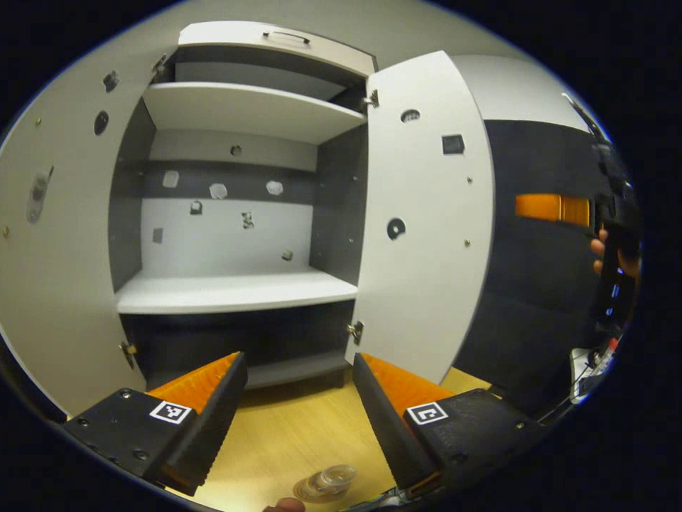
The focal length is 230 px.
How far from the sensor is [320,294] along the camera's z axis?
0.414 m

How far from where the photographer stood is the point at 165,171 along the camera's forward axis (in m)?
0.409

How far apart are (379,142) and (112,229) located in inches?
20.64

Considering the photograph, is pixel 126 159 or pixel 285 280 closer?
pixel 126 159

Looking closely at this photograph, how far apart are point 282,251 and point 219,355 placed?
366mm

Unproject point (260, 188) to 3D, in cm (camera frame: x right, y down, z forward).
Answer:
(-21.2, -21.1, 56.0)

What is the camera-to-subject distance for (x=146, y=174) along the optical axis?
376mm

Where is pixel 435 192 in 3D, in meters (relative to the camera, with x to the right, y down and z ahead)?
(0.144, -0.105, 0.305)

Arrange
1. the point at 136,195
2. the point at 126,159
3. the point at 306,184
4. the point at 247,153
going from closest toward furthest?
the point at 126,159, the point at 136,195, the point at 247,153, the point at 306,184

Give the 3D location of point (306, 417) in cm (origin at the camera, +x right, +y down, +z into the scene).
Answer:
(-5.3, 38.7, 36.1)

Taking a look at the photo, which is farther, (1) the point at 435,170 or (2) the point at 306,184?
(2) the point at 306,184

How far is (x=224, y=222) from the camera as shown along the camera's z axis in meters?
0.531

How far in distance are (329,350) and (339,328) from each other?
0.063m

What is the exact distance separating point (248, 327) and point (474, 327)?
90.6cm

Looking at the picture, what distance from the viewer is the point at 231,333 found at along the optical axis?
483mm

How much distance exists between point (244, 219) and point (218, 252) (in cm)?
12.2

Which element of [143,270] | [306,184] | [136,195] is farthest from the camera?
[306,184]

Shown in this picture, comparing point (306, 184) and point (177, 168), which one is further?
point (306, 184)

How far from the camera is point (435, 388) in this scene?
3.72 inches

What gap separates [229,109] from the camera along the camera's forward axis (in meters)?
0.351

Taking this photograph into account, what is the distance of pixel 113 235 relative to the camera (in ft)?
0.771

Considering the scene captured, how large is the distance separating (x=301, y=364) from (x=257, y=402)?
0.158 m

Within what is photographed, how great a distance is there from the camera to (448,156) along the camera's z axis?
277 mm
